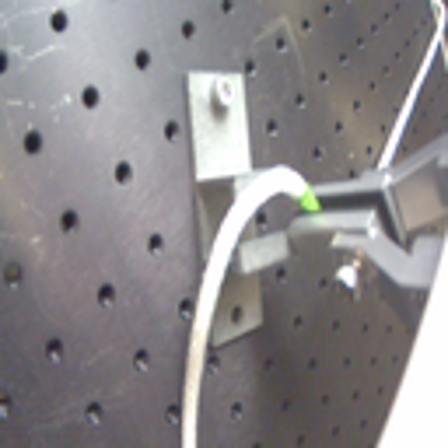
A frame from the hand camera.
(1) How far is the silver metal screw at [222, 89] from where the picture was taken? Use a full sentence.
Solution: The depth at the silver metal screw at [222, 89] is 152 millimeters.
